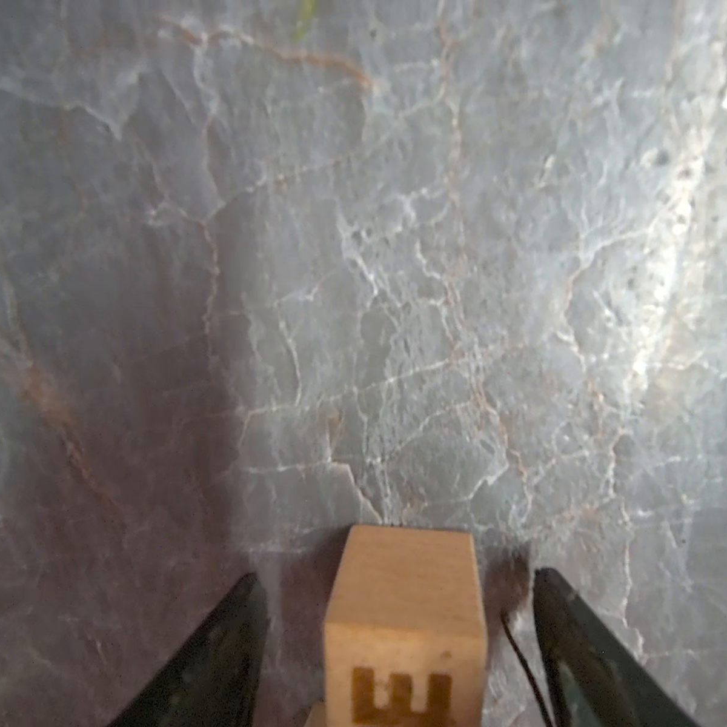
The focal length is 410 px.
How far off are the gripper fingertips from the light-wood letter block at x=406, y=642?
roughly 0.024 meters
